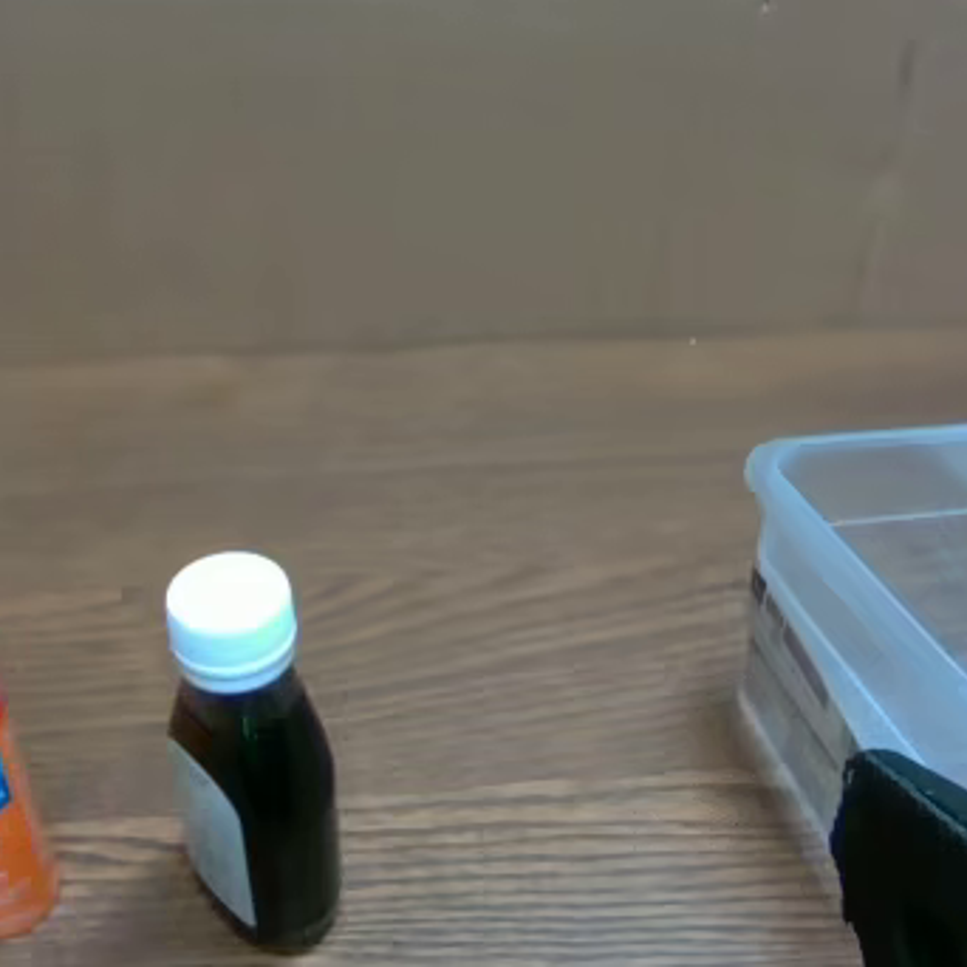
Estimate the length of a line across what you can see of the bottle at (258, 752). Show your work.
Actual span ≈ 4.0 cm
Opposite edges: (174, 765), (325, 742)
Apparent span = √((325 − 174)² + (765 − 742)²) = 153 px
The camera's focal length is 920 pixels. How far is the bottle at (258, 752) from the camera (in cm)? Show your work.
Distance from the camera = focal length × actual span ÷ apparent span = 920 × 4.0 ÷ 153 = 24.1 cm
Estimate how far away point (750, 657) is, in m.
0.32
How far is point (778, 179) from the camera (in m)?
0.59
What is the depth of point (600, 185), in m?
0.58
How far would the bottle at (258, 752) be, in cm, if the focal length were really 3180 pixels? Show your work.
Distance from the camera = focal length × actual span ÷ apparent span = 3180 × 4.0 ÷ 153 = 83.1 cm
